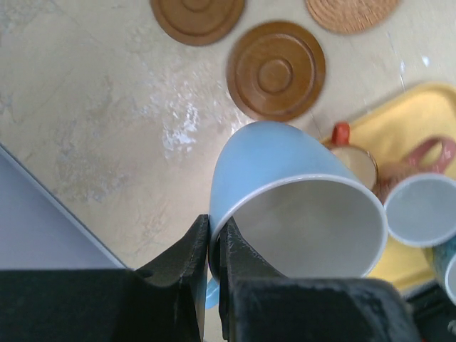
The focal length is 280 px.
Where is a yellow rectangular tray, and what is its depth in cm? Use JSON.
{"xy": [422, 113], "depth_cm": 29.7}
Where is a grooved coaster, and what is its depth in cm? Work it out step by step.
Location: (276, 68)
Edge pixels: (226, 71), (325, 71)
Size in pixels = 325 - 226 = 99 px
Real size ≈ 10.9 cm
Distance from the camera = focal length × real size / size in pixels = 280 × 10.9 / 99 = 30.8 cm
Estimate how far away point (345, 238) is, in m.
0.15
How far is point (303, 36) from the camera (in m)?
0.29
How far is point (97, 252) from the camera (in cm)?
47.0
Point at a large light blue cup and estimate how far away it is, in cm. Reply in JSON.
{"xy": [303, 210], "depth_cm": 18.7}
